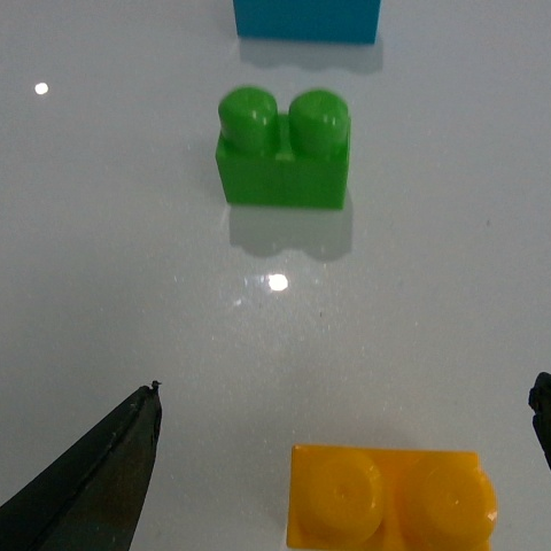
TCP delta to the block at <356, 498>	right: 0.9 cm, down: 4.9 cm and forward: 0.4 cm
